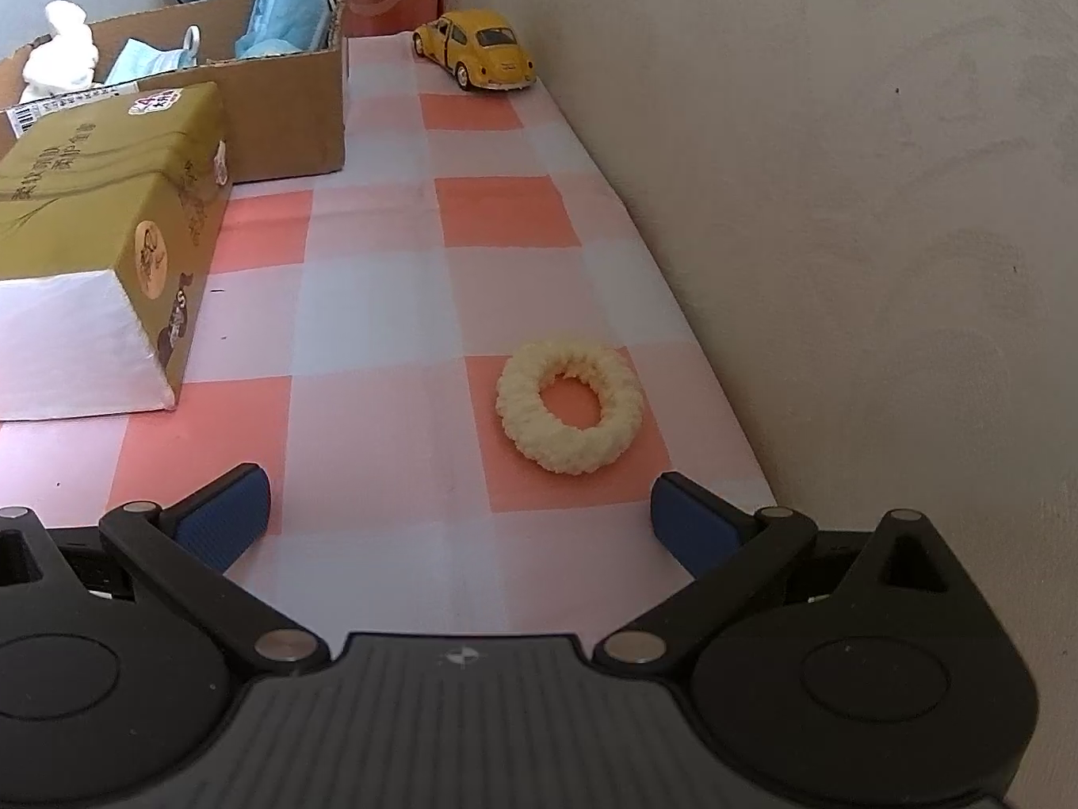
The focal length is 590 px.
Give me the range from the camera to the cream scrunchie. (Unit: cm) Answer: about 15.3 cm
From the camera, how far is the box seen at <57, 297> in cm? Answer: about 13.0 cm
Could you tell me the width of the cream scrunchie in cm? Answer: about 4.1 cm
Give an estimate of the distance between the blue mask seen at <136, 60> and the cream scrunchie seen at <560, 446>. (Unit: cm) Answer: about 29.3 cm
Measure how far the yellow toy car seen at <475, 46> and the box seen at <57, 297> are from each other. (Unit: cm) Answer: about 29.0 cm
